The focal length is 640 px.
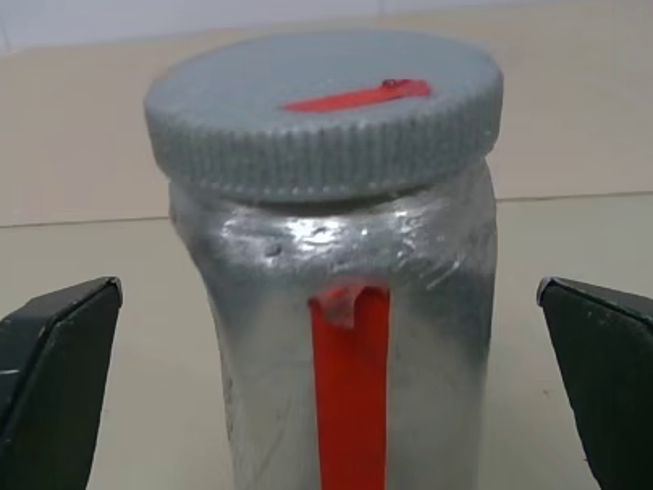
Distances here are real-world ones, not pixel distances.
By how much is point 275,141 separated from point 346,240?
0.013 metres

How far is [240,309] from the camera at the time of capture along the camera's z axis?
0.250ft

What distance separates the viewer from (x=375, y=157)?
0.221 feet

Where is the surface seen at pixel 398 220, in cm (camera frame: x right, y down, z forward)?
(0.8, -0.3, 7.2)

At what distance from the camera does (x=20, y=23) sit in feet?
2.071

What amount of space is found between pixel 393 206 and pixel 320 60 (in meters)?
0.018

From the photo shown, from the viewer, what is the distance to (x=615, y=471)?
0.083 m

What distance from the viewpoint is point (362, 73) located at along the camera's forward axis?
0.062 metres

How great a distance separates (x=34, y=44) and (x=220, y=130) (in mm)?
680

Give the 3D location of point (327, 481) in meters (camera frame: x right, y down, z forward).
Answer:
(0.000, 0.032, 0.087)

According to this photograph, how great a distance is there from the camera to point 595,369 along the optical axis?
0.089 metres

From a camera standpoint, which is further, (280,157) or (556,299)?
(556,299)

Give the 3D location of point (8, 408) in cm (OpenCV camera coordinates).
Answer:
(-3.2, 1.6, 6.1)

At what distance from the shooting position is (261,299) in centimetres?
7.4

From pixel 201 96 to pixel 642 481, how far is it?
0.070 metres

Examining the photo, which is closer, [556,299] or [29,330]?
[29,330]

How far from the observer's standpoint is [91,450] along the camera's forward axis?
81 millimetres

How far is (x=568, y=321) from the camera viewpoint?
3.81 inches
